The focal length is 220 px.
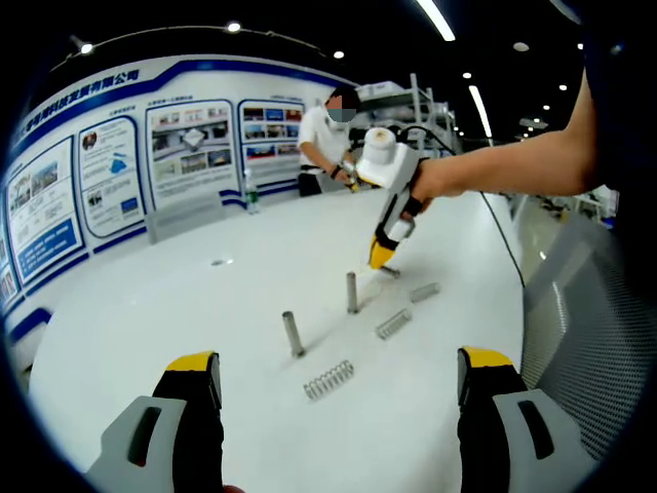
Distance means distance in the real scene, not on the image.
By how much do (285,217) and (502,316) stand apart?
792 mm

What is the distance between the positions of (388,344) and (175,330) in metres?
0.302

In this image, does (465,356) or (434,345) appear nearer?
(465,356)

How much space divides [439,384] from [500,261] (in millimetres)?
333

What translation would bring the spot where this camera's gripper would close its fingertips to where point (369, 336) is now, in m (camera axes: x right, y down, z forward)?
(0.036, 0.039, 0.123)

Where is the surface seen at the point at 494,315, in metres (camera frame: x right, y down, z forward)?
(0.216, 0.086, 0.229)

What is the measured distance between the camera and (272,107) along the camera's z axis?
2013 millimetres

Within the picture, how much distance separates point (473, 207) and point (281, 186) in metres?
2.084

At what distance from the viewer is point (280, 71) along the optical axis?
1.897 meters

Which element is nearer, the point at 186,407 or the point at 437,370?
the point at 186,407

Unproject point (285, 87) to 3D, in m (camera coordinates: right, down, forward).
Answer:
(-0.591, -1.980, 2.032)

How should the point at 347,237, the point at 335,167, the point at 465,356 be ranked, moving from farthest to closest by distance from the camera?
1. the point at 335,167
2. the point at 347,237
3. the point at 465,356

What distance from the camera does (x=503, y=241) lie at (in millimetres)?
450

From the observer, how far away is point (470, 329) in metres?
0.219

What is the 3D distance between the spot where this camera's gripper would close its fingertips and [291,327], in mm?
95

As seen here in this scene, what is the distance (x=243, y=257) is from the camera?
496mm

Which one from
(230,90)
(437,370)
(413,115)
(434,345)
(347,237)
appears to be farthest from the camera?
(413,115)

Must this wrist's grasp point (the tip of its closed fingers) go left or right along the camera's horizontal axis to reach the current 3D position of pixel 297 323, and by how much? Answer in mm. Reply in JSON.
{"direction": "left", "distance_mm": 53}

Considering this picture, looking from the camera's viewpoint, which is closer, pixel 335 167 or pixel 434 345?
pixel 434 345

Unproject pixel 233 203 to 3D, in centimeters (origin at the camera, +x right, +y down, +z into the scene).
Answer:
(-104.5, -49.9, 203.8)

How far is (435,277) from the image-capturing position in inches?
13.41

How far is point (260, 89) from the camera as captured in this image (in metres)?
1.826

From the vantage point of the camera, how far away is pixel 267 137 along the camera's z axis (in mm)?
2096

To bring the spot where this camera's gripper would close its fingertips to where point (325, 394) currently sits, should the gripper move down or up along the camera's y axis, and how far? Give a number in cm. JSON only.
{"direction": "down", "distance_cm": 7.2}

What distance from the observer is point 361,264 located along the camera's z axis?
411mm

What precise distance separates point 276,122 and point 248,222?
6.162 feet

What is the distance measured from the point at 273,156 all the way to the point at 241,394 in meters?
2.460
